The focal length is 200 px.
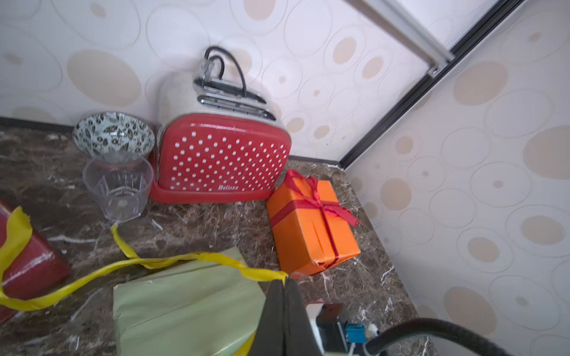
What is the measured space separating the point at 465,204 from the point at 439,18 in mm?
441

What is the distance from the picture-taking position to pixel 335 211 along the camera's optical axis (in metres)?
0.443

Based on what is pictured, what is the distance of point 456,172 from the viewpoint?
0.554 metres

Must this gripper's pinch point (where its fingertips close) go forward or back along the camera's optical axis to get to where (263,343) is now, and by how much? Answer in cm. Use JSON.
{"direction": "back", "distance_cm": 3.5}

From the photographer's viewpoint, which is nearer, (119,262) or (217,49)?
(119,262)

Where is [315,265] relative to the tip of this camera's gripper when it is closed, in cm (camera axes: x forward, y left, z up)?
(26.6, -5.9, -9.8)

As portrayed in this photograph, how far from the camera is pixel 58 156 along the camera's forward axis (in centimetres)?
35.3

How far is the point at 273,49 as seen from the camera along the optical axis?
1.388ft

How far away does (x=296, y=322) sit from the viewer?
0.223 ft

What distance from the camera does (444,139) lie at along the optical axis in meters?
0.580

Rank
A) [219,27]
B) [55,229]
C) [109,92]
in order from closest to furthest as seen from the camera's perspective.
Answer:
[55,229], [219,27], [109,92]

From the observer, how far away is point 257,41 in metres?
0.405

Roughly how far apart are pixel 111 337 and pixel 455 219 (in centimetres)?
77.0

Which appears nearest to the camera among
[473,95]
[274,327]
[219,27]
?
[274,327]

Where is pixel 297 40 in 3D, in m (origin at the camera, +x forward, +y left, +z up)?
(0.424, -0.033, 0.273)

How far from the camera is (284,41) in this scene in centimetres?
41.8

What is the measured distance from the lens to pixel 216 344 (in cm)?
26.3

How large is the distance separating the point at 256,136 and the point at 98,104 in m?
0.335

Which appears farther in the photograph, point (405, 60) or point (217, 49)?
point (405, 60)

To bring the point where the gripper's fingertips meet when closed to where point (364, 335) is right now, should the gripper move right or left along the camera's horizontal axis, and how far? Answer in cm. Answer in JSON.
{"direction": "right", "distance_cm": 7.8}

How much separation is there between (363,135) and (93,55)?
2.516 feet

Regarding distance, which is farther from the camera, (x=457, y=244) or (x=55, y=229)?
(x=457, y=244)

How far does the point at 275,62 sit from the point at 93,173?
387mm

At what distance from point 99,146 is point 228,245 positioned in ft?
0.999

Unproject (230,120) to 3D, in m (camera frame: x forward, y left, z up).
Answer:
(0.334, 0.087, 0.090)

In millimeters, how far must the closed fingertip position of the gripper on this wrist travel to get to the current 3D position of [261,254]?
358

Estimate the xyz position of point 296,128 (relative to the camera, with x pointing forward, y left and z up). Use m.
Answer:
(0.633, -0.043, 0.147)
